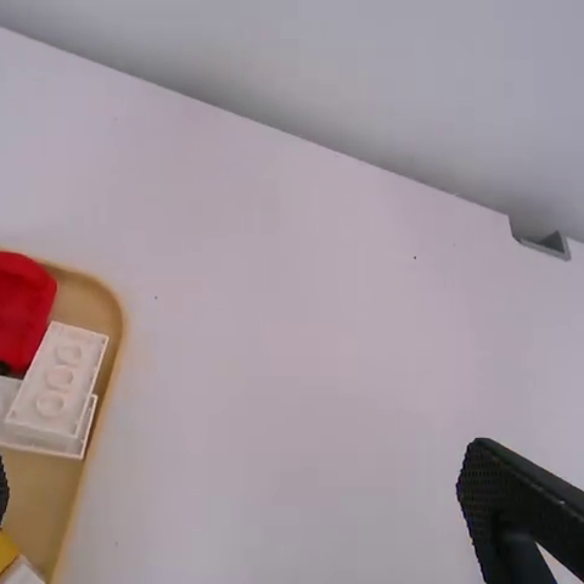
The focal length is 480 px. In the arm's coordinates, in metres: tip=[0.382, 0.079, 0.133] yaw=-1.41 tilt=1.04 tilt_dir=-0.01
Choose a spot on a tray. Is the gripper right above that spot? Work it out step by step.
Tray: pixel (97, 302)
Spot straight below the gripper: (134, 542)
Gap right in the picture ≈ -0.036 m
Gap up in the picture ≈ 0.122 m
Picture right, in the arm's axes = (cos(yaw), sin(yaw)) = (cos(-1.41), sin(-1.41)) = (0.160, -0.987)
Picture up, in the arm's axes = (-sin(yaw), cos(yaw)) = (0.987, 0.160)
Move = gap right × picture right + gap up × picture up = -0.036 × (0.160, -0.987) + 0.122 × (0.987, 0.160) = (0.115, 0.055) m
Goal = tip + move = (0.382, 0.079) + (0.115, 0.055) = (0.497, 0.134) m
Length of the move = √(0.115² + 0.055²) = 0.127 m
Lined up (within 0.02 m)? 0.127 ≥ 0.02, so no
